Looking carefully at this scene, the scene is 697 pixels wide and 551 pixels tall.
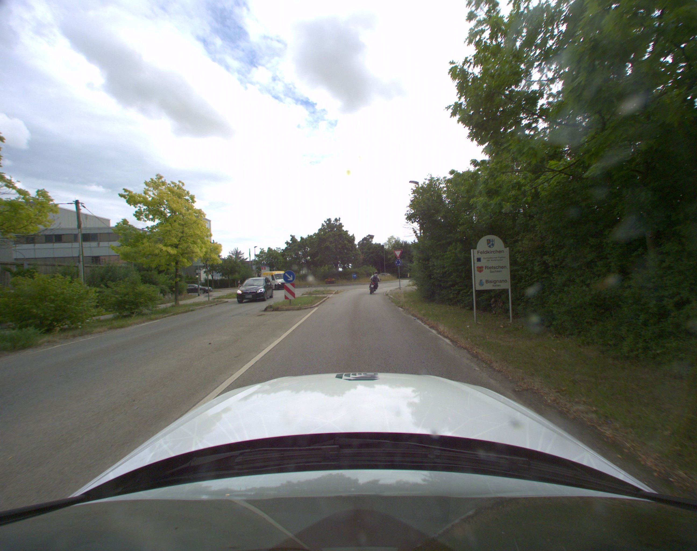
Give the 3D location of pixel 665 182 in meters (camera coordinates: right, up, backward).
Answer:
(4.24, 1.23, -3.55)

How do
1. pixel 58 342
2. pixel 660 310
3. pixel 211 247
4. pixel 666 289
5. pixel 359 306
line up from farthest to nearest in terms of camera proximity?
pixel 211 247
pixel 359 306
pixel 58 342
pixel 660 310
pixel 666 289

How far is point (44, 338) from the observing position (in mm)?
6857

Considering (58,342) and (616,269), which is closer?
(616,269)

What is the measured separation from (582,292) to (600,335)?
0.81m

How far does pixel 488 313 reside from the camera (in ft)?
31.2

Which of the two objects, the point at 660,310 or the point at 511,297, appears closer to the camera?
the point at 660,310

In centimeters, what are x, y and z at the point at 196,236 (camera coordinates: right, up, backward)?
(-844, 198, -1404)

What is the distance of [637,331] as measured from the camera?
163 inches

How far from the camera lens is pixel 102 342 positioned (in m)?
7.28

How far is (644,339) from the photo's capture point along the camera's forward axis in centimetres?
413

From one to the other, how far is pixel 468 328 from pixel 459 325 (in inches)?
12.2

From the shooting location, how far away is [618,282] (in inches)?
180

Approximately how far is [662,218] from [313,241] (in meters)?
35.0

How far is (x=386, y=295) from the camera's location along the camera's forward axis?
1817 centimetres

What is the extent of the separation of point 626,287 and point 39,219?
13.5 metres

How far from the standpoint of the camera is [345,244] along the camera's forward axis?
36.2m

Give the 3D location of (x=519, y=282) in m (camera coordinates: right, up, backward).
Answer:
(5.16, -0.25, -8.07)

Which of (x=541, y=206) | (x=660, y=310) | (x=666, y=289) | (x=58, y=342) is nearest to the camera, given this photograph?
(x=666, y=289)

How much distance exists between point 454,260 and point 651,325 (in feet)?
21.0

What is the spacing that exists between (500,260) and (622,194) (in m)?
3.90

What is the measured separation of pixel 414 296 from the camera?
49.1 feet

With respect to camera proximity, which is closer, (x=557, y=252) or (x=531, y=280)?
(x=557, y=252)
